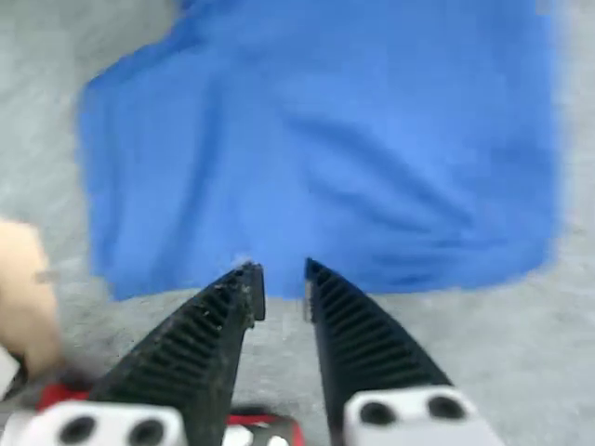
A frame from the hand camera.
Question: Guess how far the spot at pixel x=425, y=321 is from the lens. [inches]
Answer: 9.9

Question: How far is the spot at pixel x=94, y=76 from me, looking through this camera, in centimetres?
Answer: 17.8

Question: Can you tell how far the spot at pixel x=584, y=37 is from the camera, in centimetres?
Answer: 19.6

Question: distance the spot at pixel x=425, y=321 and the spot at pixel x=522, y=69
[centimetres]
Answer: 14.4

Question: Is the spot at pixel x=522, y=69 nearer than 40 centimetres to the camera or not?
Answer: Yep

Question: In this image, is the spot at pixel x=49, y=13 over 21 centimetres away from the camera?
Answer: Nope

